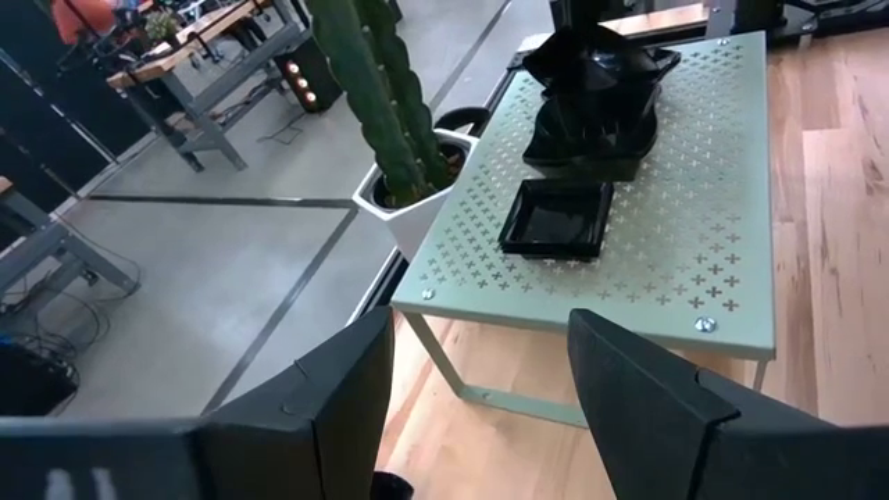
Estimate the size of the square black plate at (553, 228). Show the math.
True size ≈ 6.4 cm
Edge pixels: (508, 215), (605, 223)
Size in the image = √((605 - 508)² + (223 - 215)²) = 97 px
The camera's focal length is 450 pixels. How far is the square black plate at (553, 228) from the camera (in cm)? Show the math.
Distance from the camera = focal length × true size / size in the image = 450 × 6.4 / 97 = 29.7 cm
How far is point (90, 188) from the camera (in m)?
4.191
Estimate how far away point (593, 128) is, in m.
0.348
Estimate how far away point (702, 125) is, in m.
0.329
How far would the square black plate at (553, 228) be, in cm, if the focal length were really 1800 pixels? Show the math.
Distance from the camera = focal length × true size / size in the image = 1800 × 6.4 / 97 = 118.8 cm
